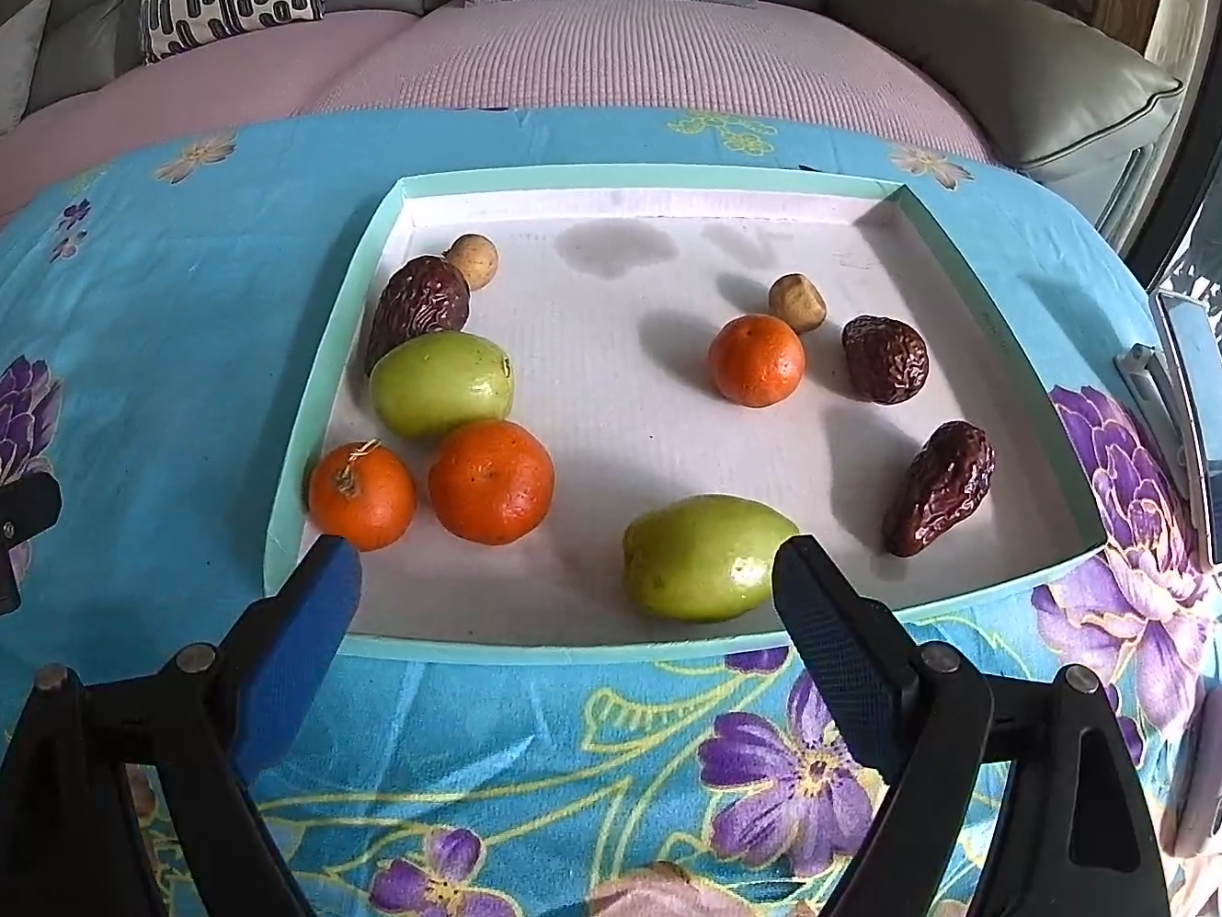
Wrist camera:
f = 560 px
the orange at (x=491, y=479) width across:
3.8 cm.
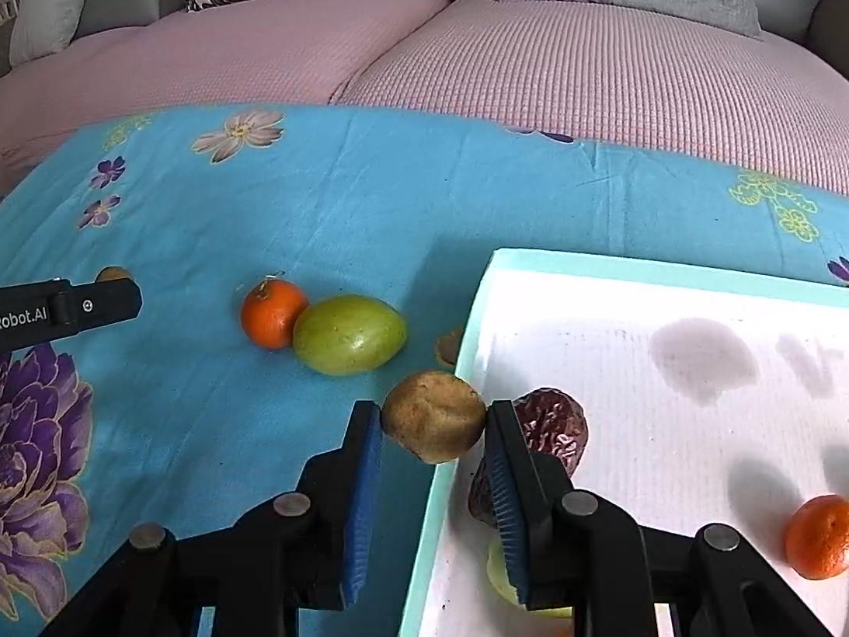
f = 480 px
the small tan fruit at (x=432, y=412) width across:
2.6 cm.
